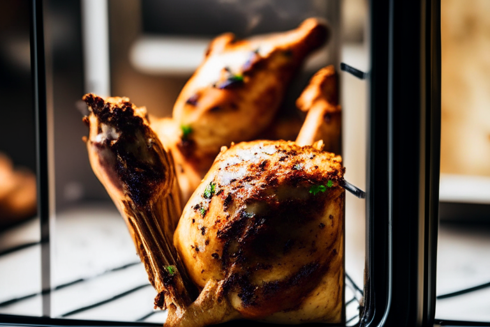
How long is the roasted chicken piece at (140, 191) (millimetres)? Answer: 105
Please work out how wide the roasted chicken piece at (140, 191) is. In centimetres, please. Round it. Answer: 3
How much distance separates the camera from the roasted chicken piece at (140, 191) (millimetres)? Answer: 173
